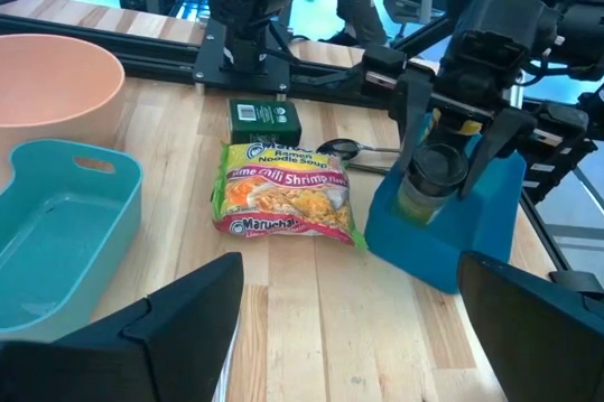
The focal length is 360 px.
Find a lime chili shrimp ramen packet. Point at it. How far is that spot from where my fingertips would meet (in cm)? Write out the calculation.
Where the fingertips would meet: at (357, 268), depth: about 11.0 cm
Lime chili shrimp ramen packet: at (285, 201), depth: about 33.4 cm
Forward = object depth - fingertip depth = 33.4 - 11.0 = 22.4 cm
Right of the fingertips: about -4.6 cm
Down from the fingertips: about -2.3 cm
Total distance = sqrt(forward^2 + right^2 + down^2) = sqrt(22.4^2 + (-4.6)^2 + (-2.3)^2) = 23.0 cm
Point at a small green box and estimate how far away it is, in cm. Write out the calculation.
Location: (262, 114)
Edge pixels: (230, 120), (300, 124)
Span in the image = sqrt((300 - 230)^2 + (124 - 120)^2) = 70 px
Actual span: about 8.0 cm
Depth = focal length * actual span / span in the image = 360 * 8.0 / 70 = 41.1 cm
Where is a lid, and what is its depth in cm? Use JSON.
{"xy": [439, 168], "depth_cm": 28.3}
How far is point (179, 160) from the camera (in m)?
0.394
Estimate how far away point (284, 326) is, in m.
0.297
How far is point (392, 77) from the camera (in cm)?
31.6
